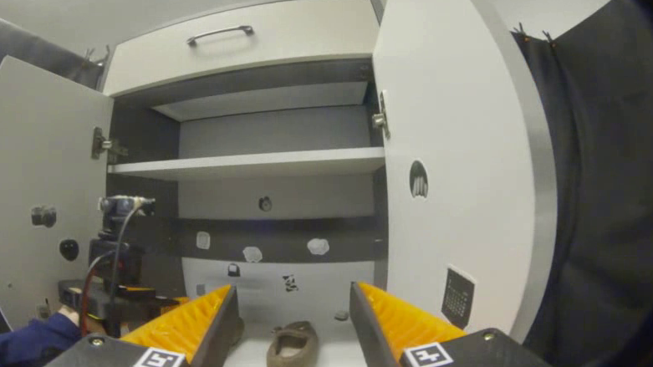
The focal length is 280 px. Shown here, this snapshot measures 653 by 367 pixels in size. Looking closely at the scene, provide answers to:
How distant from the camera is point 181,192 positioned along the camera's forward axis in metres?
0.616

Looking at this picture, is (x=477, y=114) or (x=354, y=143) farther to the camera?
(x=354, y=143)

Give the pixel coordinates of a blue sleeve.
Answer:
(22, 344)

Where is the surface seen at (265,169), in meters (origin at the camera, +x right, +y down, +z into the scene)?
(-0.098, -0.026, 0.423)

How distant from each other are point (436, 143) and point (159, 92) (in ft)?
1.418

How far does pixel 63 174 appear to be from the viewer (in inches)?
9.71

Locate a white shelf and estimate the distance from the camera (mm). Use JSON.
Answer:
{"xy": [257, 165], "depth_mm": 370}

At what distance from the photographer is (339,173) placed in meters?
0.554

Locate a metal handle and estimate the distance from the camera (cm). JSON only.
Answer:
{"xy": [219, 32], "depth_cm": 32.2}

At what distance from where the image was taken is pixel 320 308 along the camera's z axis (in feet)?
1.976

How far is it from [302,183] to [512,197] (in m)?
0.541

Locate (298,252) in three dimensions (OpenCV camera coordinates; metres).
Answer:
(-0.062, 0.184, 0.609)

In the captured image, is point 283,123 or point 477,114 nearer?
point 477,114

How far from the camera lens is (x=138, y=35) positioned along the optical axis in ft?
1.131

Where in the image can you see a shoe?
[290,354]

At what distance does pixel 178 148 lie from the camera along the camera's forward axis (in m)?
0.600

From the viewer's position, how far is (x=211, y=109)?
1.759ft

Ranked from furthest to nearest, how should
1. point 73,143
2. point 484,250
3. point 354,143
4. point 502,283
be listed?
point 354,143 > point 73,143 > point 484,250 > point 502,283

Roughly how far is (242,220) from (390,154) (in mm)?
435

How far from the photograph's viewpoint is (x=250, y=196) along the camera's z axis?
61.6 cm

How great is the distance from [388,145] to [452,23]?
20.8 cm
